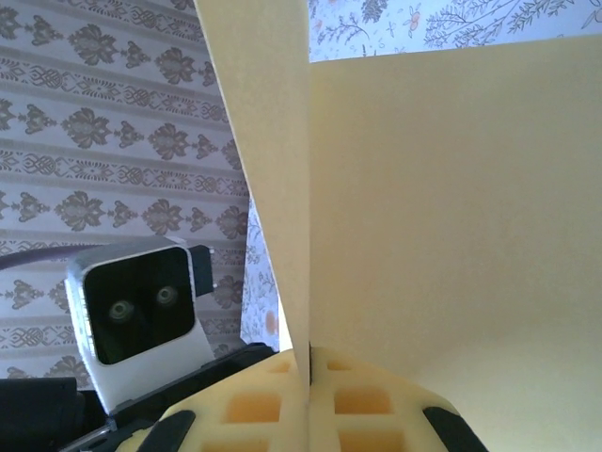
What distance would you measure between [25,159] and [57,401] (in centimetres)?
56.0

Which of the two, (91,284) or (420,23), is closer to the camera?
(91,284)

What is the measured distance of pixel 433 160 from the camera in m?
0.172

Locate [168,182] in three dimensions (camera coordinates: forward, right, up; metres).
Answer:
(0.691, -0.254, 0.082)

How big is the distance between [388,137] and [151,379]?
0.154m

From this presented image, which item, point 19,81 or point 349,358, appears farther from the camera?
point 19,81

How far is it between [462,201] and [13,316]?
0.694m

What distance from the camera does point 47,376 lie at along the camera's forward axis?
1.982 feet

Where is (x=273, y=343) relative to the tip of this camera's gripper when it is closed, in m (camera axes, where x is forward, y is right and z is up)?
(0.490, -0.050, -0.151)

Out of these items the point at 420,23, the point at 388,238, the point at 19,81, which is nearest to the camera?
the point at 388,238

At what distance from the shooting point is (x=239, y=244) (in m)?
0.762

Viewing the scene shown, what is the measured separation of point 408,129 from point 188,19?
0.684 m

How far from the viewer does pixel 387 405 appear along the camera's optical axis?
2.68 inches

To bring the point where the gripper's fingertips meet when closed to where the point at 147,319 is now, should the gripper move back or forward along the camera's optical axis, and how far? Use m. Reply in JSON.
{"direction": "forward", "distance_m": 0.066}

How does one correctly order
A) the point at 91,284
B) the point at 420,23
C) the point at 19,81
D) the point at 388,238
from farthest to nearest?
the point at 19,81 > the point at 420,23 > the point at 388,238 > the point at 91,284

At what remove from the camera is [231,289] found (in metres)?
0.757

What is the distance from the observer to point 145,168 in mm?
671

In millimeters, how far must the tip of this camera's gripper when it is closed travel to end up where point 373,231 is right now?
88

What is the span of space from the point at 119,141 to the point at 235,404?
0.685 metres

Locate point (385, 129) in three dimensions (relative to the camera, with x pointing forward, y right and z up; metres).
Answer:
(0.174, 0.039, 0.046)

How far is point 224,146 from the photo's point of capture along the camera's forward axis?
739mm

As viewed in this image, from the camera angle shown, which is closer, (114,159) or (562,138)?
(562,138)

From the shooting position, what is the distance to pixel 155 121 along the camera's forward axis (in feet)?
2.220

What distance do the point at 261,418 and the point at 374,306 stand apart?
10.0cm

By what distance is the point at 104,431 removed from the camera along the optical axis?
0.478ft

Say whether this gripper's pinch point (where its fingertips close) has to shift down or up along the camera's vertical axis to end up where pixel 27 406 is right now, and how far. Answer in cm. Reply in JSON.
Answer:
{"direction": "down", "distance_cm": 4.8}

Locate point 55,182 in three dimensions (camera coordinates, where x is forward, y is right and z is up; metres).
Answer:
(0.606, -0.413, 0.072)
